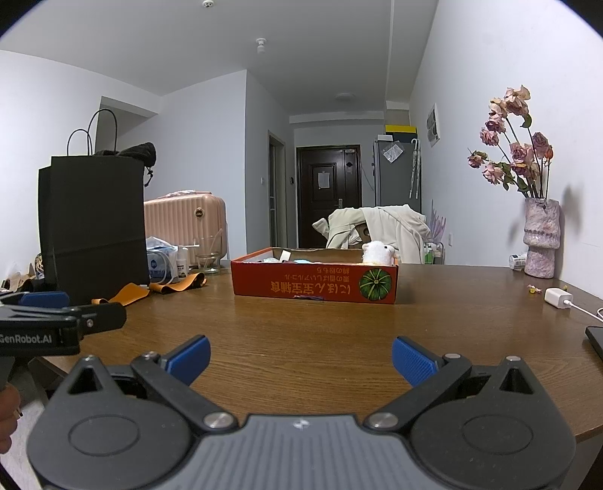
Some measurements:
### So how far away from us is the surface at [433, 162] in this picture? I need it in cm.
The camera is 231.4 cm from the surface at [433, 162].

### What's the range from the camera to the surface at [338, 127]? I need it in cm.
Approximately 461.4 cm.

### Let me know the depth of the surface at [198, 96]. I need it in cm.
Looks like 286.1 cm.

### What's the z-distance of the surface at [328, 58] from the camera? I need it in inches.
Depth: 97.4 in.

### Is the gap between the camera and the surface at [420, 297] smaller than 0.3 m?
No.

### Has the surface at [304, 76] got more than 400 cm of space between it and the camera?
No.

